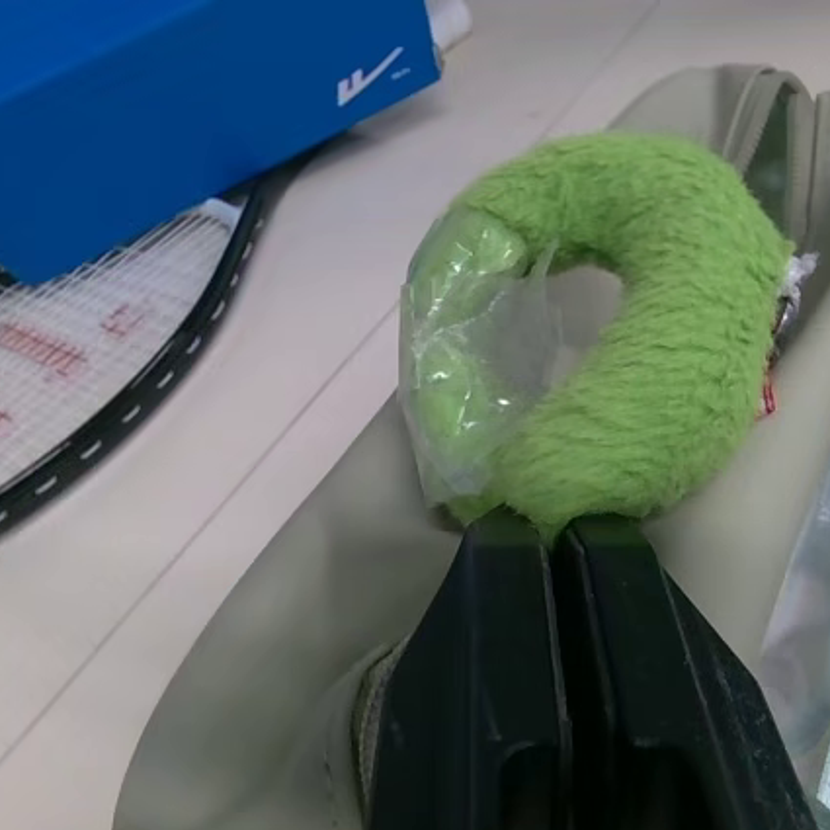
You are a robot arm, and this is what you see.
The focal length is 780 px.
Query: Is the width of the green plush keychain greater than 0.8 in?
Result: yes
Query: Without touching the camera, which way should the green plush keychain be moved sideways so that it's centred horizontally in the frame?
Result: left
